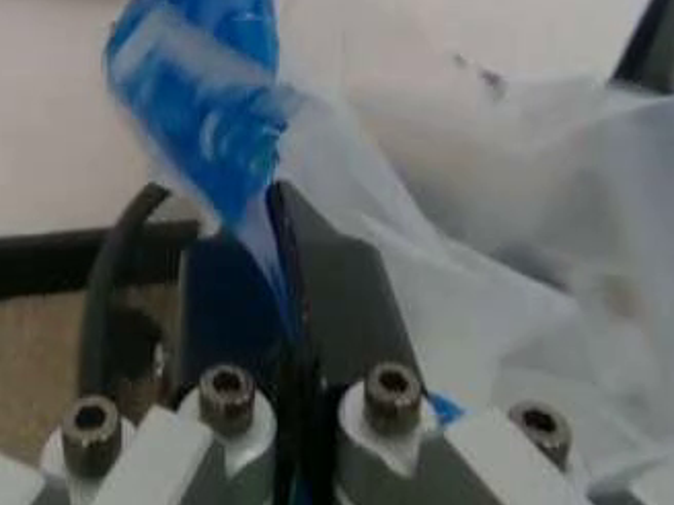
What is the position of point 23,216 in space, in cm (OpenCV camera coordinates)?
(-25.6, -2.2, 51.1)

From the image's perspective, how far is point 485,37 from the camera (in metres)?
0.653

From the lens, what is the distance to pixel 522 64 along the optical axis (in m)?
0.701

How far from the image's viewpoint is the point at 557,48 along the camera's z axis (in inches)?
27.99

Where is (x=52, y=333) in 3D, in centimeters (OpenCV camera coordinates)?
(-24.3, 5.3, 54.0)

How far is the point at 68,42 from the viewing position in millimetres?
451

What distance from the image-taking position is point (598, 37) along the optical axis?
28.85 inches

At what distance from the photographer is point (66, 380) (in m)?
0.521

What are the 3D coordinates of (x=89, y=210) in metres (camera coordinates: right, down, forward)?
(-0.210, -0.027, 0.540)

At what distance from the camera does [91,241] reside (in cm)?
55.3

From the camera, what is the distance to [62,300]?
1.837ft

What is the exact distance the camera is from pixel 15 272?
0.529 m
